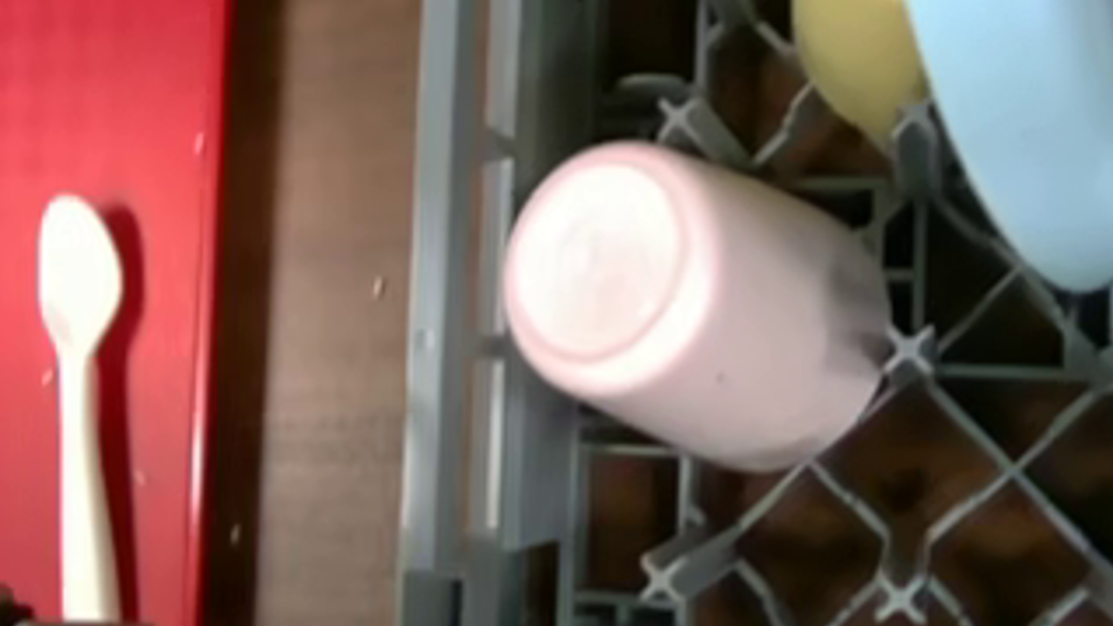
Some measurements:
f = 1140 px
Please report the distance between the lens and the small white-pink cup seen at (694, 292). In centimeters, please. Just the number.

23.7

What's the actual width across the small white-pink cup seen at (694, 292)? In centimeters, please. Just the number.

6.1

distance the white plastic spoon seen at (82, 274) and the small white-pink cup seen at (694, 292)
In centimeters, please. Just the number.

26.0

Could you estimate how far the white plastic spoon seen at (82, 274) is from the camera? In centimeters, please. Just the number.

39.7

